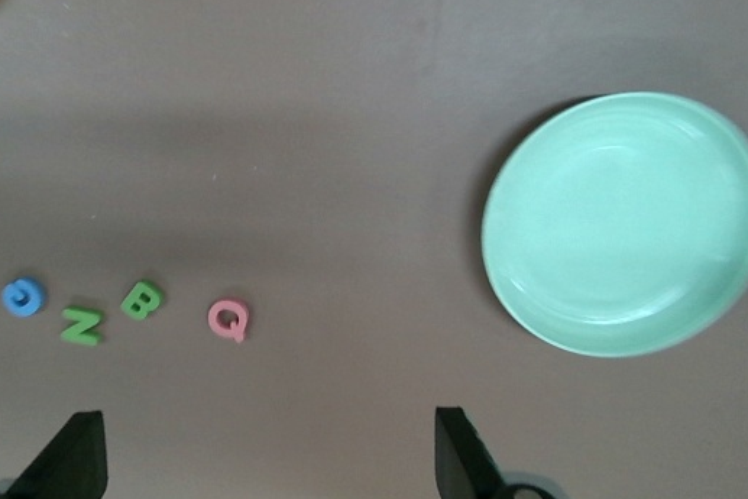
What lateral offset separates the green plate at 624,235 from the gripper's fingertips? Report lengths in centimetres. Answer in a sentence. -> The lateral move that lines the hand up with the green plate at 624,235 is 25.5 centimetres to the right.
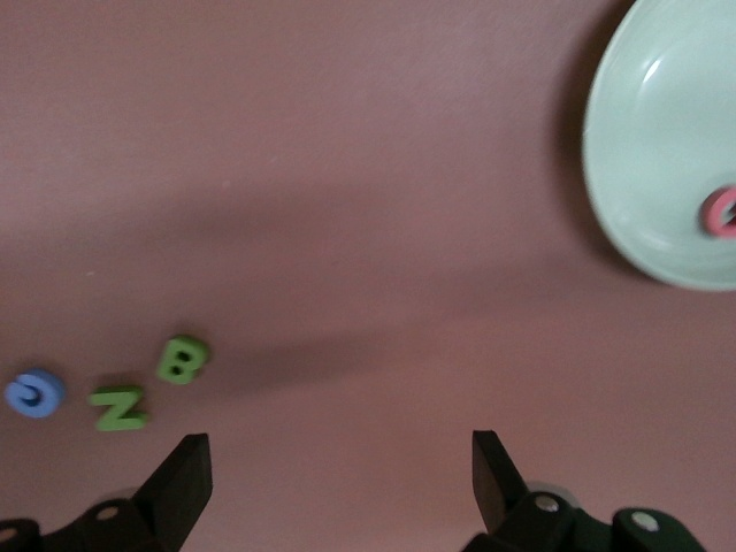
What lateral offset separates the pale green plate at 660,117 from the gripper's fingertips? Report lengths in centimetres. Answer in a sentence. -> The lateral move that lines the hand up with the pale green plate at 660,117 is 18.4 centimetres to the right.
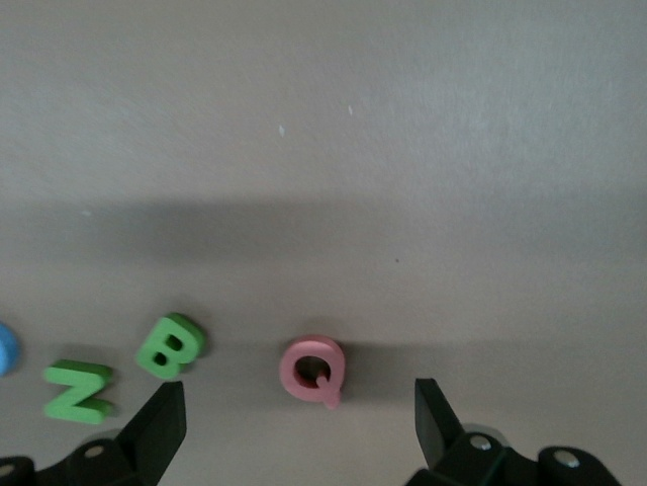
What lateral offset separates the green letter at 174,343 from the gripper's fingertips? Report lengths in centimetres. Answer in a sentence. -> The lateral move that lines the hand up with the green letter at 174,343 is 6.6 centimetres to the left.
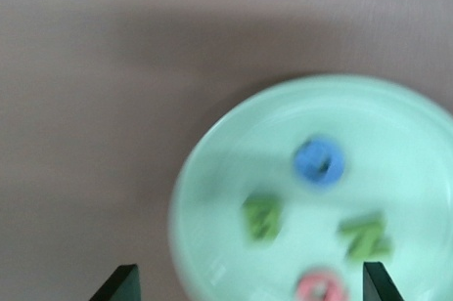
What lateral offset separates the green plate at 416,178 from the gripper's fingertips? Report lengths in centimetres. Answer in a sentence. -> The lateral move that lines the hand up with the green plate at 416,178 is 10.1 centimetres to the right.
